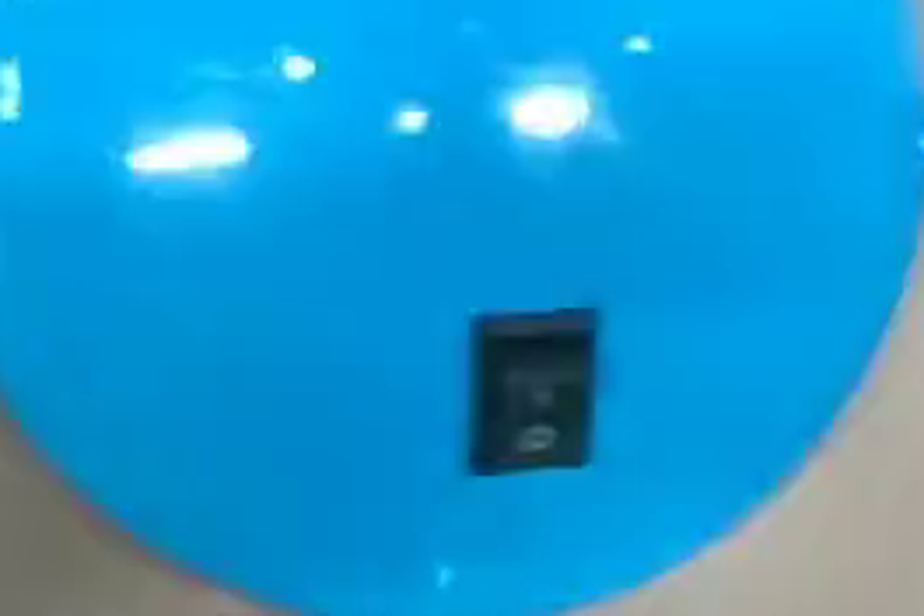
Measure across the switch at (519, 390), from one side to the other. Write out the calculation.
Real size ≈ 1.4 cm
Edge pixels: (475, 389), (594, 394)
Apparent size = √((594 − 475)² + (394 − 389)²) = 119 px
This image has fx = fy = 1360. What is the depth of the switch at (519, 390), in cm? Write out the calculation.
Distance = focal length × real size ÷ apparent size = 1360 × 1.4 ÷ 119 = 16.0 cm
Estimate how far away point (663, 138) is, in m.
0.185
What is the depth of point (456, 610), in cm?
17.9
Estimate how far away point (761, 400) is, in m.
0.187
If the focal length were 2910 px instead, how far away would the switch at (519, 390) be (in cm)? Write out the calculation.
Distance = focal length × real size ÷ apparent size = 2910 × 1.4 ÷ 119 = 34.2 cm
